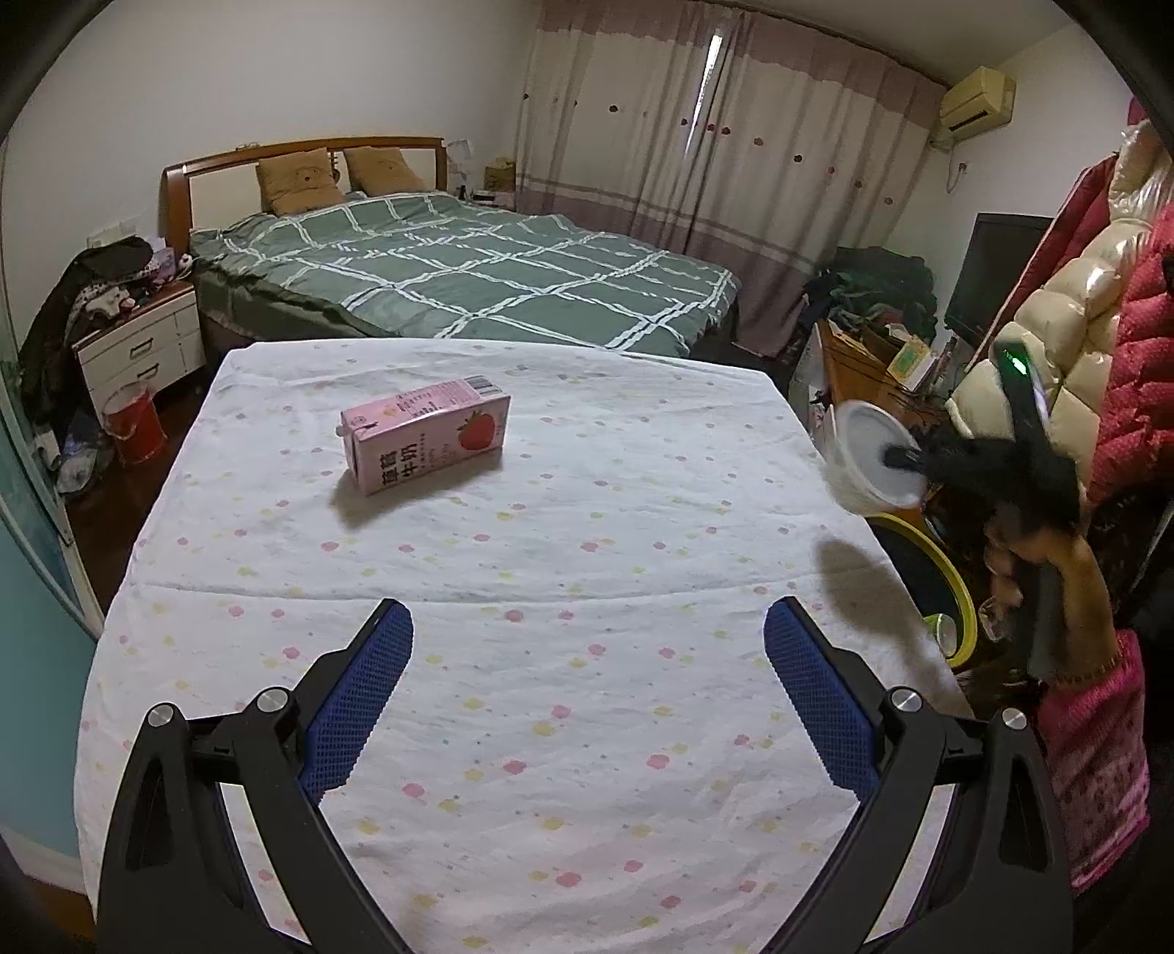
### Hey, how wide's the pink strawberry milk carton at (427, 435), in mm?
61 mm

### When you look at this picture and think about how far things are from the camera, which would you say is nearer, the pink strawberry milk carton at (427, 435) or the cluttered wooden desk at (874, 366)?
The pink strawberry milk carton

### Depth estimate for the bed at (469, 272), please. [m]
1.264 m

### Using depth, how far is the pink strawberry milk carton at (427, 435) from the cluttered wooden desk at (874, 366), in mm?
1825 mm

